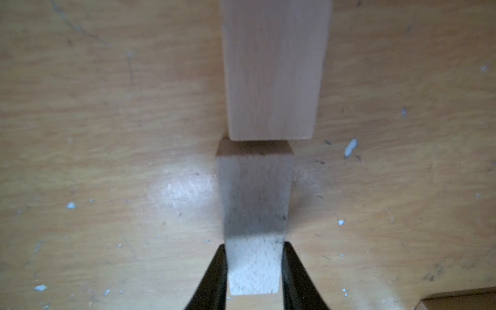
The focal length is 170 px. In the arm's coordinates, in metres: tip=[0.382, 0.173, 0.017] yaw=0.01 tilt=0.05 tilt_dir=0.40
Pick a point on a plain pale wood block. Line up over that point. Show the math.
Plain pale wood block: at (259, 242)
Going straight down, the gripper lands at: (250, 252)
Offset right in the picture: about 0.003 m
Offset up in the picture: about 0.019 m
Picture right, in the arm's axes = (cos(yaw), sin(yaw)) = (cos(0.01), sin(0.01)) = (1.000, 0.010)
Picture up, in the arm's axes = (-sin(yaw), cos(yaw)) = (-0.010, 1.000)
Move = offset right * picture right + offset up * picture up = 0.003 * (1.000, 0.010) + 0.019 * (-0.010, 1.000) = (0.003, 0.019) m
New position = tip + move = (0.382, 0.173) + (0.003, 0.019) = (0.385, 0.192) m
Distance to move = sqrt(0.003^2 + 0.019^2) = 0.019 m
Already lined up (within 0.02 m)? 0.019 < 0.02, so yes
